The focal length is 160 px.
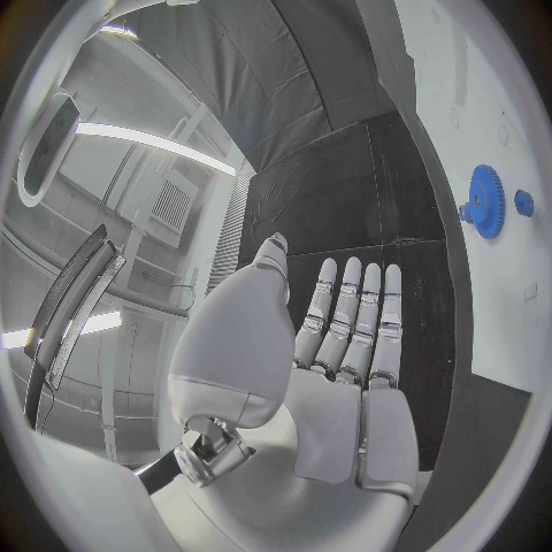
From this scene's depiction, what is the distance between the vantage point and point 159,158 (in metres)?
1.513

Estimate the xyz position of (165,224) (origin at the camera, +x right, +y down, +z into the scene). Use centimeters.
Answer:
(-143.7, -53.0, 165.4)

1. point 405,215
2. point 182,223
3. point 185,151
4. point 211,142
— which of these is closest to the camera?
point 405,215

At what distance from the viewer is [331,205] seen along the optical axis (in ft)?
2.622

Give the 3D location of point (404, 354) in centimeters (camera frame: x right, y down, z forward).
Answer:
(49.3, 24.5, 47.6)

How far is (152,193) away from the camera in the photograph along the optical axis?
1424mm

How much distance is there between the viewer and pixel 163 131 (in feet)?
4.921

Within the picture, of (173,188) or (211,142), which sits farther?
(211,142)

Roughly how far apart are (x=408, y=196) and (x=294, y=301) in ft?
2.341

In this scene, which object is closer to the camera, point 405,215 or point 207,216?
point 405,215

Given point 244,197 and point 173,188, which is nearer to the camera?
point 244,197

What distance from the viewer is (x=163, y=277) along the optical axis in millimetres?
1790

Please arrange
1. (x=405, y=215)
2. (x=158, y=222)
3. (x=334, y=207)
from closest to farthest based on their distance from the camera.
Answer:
(x=405, y=215)
(x=334, y=207)
(x=158, y=222)

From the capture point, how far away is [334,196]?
0.801 meters

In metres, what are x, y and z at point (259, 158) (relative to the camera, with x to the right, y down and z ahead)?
(-0.170, -0.836, 1.233)

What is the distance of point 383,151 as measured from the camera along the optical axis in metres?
0.656

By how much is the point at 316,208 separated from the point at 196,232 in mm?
1793

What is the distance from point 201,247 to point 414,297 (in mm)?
1911

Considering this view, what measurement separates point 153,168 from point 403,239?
254.4cm

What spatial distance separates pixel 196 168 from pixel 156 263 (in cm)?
137.7

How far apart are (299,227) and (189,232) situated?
1883 millimetres

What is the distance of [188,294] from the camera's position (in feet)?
5.051

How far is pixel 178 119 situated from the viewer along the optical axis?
5.242ft
